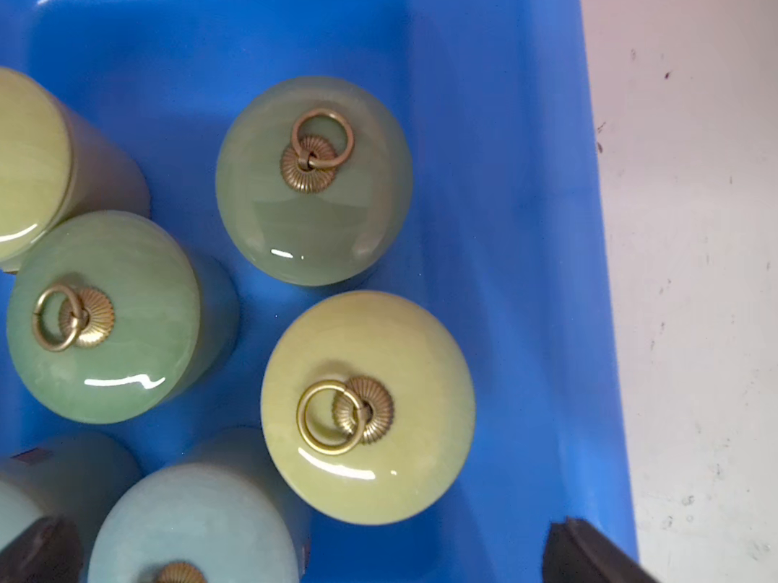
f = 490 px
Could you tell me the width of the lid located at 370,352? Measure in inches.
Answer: 3.1 in
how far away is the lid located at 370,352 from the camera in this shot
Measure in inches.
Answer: 7.0 in
